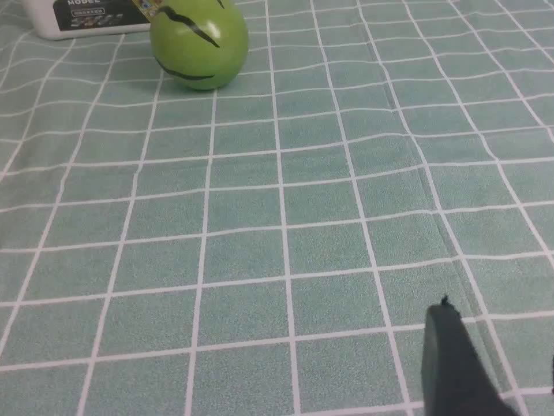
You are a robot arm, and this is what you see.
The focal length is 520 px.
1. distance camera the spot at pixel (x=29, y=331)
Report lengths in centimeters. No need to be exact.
~27 cm.
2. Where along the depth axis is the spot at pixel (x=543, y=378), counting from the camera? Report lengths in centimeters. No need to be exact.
~23 cm.
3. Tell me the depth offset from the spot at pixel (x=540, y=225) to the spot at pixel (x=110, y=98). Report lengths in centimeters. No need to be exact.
~14 cm.
